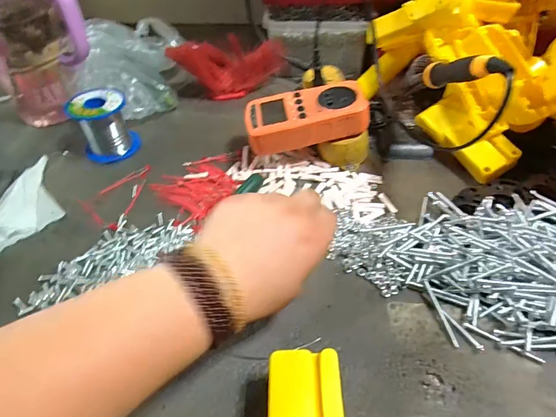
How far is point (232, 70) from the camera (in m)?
0.489
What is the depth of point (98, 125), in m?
0.399
